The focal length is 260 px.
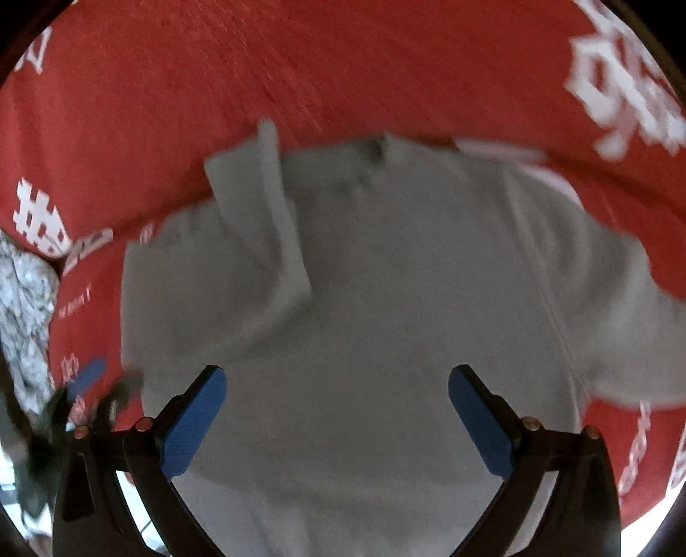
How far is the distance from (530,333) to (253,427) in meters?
0.219

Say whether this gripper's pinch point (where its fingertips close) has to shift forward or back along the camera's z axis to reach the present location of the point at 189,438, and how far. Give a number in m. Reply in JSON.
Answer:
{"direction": "back", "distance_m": 0.058}

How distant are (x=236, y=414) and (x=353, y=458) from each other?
0.101 m

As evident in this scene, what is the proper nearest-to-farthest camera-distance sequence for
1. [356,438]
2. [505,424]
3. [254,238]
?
1. [505,424]
2. [356,438]
3. [254,238]

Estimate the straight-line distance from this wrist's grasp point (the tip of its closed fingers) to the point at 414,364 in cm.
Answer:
6.3

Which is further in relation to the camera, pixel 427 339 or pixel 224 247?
pixel 224 247

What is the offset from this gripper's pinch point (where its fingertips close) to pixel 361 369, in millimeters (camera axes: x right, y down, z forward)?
(16, 17, 44)

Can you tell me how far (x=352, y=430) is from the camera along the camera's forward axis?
164mm

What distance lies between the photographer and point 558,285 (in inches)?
5.63

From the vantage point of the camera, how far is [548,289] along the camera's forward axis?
0.478 feet

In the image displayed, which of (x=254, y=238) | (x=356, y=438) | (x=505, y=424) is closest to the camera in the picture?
(x=505, y=424)

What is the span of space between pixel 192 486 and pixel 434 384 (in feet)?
0.869

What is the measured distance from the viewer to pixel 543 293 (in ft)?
0.481

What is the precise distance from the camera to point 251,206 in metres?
0.224

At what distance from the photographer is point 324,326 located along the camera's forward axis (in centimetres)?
18.8

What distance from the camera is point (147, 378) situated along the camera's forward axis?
233mm

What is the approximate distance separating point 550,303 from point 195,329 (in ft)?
0.977

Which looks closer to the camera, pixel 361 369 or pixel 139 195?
pixel 361 369

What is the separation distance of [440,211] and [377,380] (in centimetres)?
13.0

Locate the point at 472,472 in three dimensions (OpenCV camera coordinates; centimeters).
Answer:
(9.5, 12.7, 13.2)

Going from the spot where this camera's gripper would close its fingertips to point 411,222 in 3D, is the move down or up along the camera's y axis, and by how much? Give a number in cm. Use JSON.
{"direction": "up", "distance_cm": 8.7}

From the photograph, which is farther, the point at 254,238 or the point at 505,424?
the point at 254,238

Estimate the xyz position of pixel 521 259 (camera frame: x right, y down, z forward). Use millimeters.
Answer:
(135, -23, 157)

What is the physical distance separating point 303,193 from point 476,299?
0.163 meters

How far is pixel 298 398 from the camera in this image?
18.0cm

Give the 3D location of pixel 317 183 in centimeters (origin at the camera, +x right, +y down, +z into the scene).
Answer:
(-1.5, -9.2, 21.3)

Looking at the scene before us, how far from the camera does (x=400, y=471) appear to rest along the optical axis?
0.482ft
